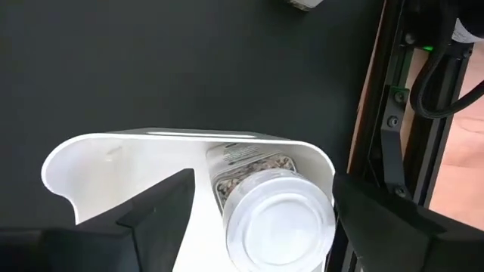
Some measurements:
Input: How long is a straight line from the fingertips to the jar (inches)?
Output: approx. 0.8 in
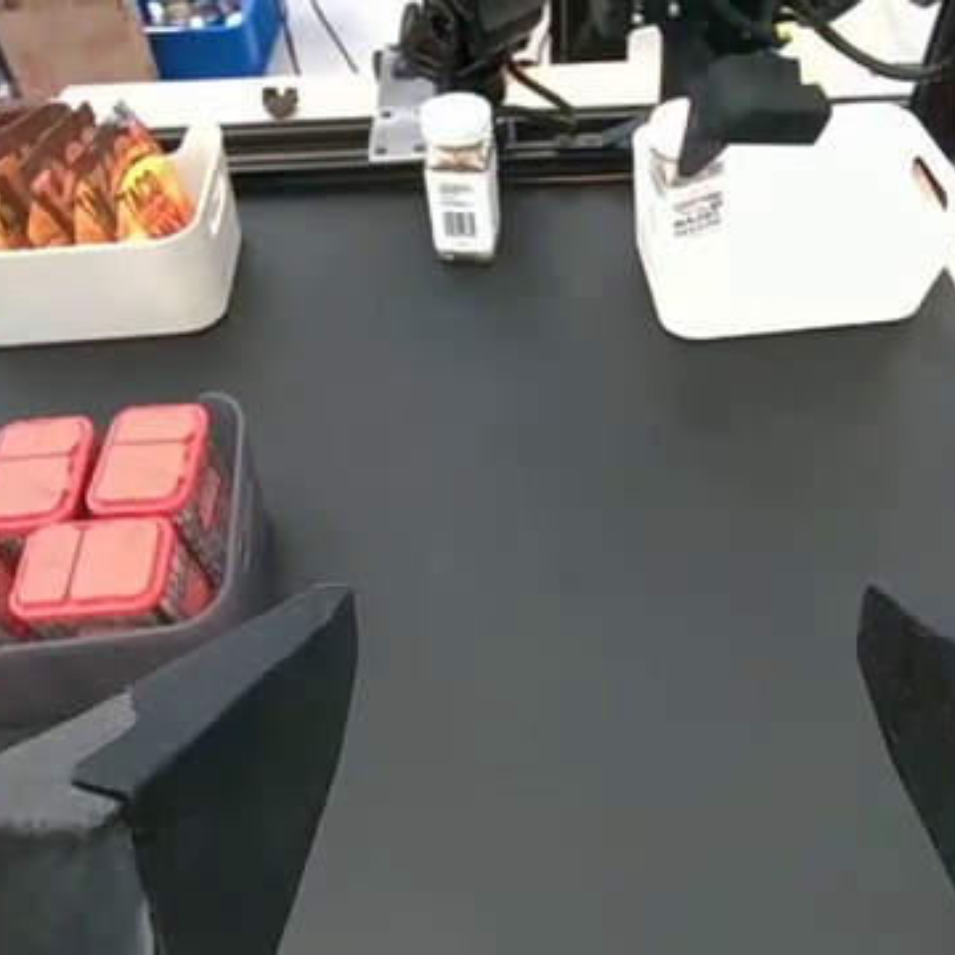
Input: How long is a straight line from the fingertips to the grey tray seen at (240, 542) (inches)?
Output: approx. 12.7 in
